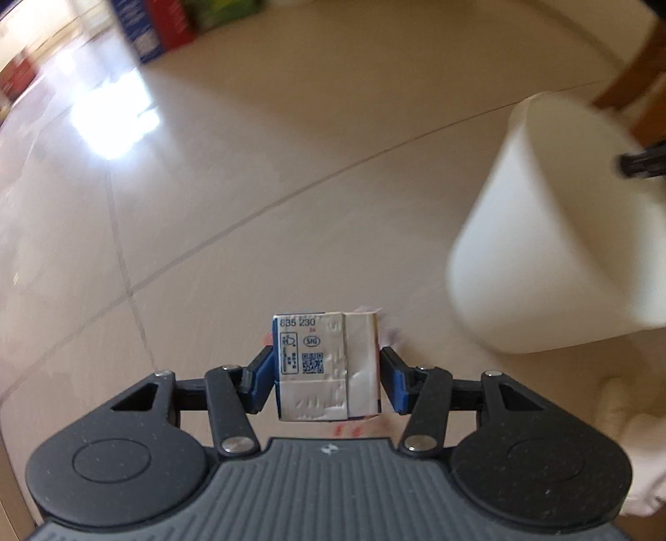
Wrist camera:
the surface at (275,159) depth (cm): 50
range delta the surface at (195,50) minus the surface at (424,430) (cm): 61
the surface at (214,338) depth from viewpoint (cm): 40
depth of the surface at (454,27) (cm): 73
